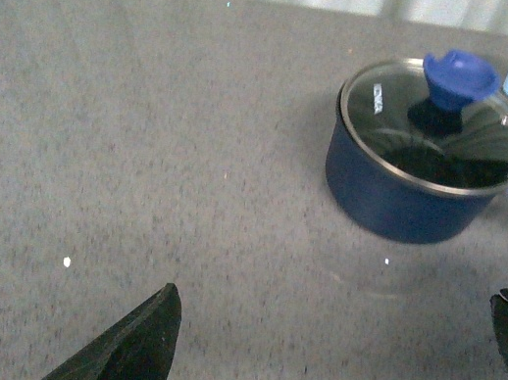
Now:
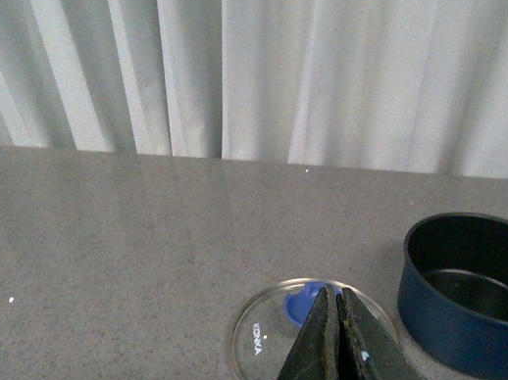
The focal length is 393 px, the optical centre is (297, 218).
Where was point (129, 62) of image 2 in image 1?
out of view
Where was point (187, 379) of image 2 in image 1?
[86, 257]
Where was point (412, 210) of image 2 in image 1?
[349, 59]
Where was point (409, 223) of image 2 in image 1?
[345, 75]
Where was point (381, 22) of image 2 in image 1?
out of view
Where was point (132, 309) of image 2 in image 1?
[9, 179]
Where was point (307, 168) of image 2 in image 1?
[229, 1]
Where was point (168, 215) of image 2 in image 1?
[47, 57]
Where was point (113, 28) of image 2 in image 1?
out of view
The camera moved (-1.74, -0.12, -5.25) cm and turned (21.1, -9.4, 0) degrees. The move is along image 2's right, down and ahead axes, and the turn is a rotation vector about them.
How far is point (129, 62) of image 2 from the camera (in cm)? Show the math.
In image 1: out of view, so can't triangulate
Estimated depth ≈ 63.9 cm
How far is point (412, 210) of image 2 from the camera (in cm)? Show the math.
In image 1: (349, 59)
Lens distortion: small
With the camera's turn undone = (349, 59) rotated by (-21.1, 9.4, 0) degrees = (411, 209)
Shift in x = 411 - 412 = -1 px, too small to triangulate
Estimated depth ≈ 61.3 cm
